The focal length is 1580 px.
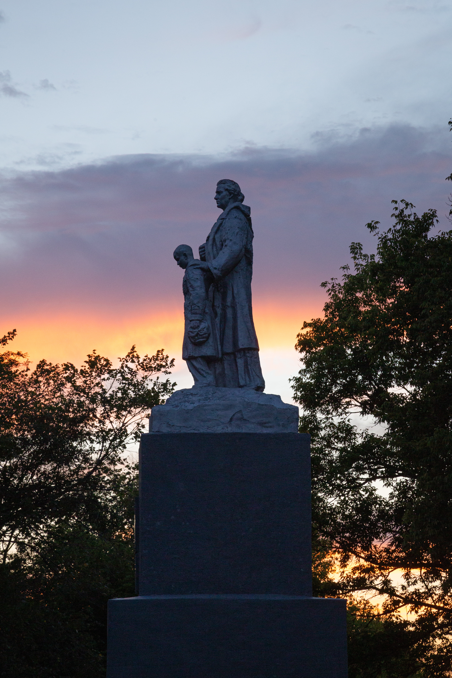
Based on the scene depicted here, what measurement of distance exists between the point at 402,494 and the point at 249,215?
2514 cm

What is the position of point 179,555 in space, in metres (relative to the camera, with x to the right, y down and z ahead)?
(-0.35, 1.65, 12.07)

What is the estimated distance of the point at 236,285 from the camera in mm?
14140

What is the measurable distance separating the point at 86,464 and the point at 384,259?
8725 mm

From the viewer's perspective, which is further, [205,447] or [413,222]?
[413,222]

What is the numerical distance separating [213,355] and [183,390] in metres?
0.50

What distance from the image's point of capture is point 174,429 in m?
12.6

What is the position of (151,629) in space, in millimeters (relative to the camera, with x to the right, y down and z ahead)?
(-541, 2103, 11433)

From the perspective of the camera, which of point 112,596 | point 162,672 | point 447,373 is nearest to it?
point 162,672

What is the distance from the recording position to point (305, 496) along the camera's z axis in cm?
1230

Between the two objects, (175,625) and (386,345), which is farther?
(386,345)

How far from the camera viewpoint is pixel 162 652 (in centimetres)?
1134

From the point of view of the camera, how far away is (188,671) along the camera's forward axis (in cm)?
1130

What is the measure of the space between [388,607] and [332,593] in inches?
69.4

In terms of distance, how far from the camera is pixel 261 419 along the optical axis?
41.4 feet

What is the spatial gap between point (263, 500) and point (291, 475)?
31 centimetres

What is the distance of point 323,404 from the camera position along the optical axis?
4453 cm

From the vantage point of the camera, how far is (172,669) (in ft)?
37.1

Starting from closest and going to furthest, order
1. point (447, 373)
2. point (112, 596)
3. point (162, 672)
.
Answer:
point (162, 672) → point (447, 373) → point (112, 596)

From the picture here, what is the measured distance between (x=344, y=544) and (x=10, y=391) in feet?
34.4

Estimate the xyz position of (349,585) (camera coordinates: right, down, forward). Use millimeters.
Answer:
(3144, 6260, 40245)

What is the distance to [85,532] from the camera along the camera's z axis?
35417 millimetres
